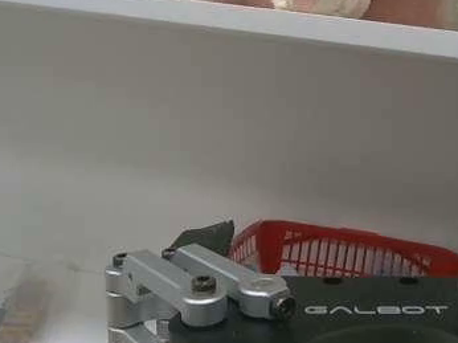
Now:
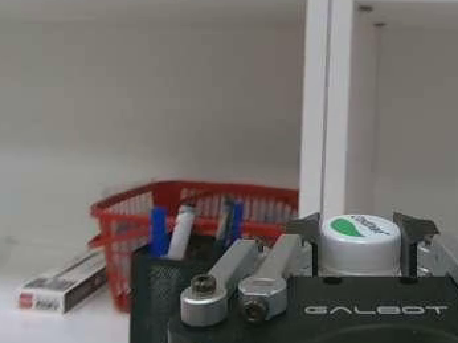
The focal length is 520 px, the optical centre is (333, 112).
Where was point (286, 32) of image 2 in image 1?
[423, 67]
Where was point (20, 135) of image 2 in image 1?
[92, 151]
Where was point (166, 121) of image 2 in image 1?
[270, 152]
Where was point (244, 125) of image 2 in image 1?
[362, 165]
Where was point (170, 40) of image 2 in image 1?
[284, 61]
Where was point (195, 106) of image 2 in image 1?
[307, 139]
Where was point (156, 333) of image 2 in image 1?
out of view
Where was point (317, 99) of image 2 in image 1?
out of view
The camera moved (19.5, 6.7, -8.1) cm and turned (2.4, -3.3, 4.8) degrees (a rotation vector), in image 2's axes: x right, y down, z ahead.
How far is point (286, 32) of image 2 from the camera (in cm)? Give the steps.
In image 1: (423, 67)
Lens distortion: small
Corrected for the turn = (423, 67) rotated by (-2.4, 3.3, -4.8) degrees = (451, 80)
Disparity in x = 451 - 286 = 165 px
Pixels from centre = 451 - 333 = 118 px
Depth = (focal length · move right - pixels from centre · move ahead) / disparity = (520 · 19.5 - 118 · (-8.1)) / 165 = (10140 - (-955.8)) / 165 = 11095.8 / 165 = 67.2 cm
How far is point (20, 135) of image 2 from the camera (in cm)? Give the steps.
In image 1: (92, 151)
Lens distortion: small
Corrected for the turn = (92, 151) rotated by (-2.4, 3.3, -4.8) degrees = (131, 190)
Disparity in x = 131 - 20 = 111 px
Pixels from centre = 131 - 333 = -202 px
Depth = (focal length · move right - pixels from centre · move ahead) / disparity = (520 · 19.5 - (-202) · (-8.1)) / 111 = (10140 - 1636.2) / 111 = 8503.8 / 111 = 76.6 cm
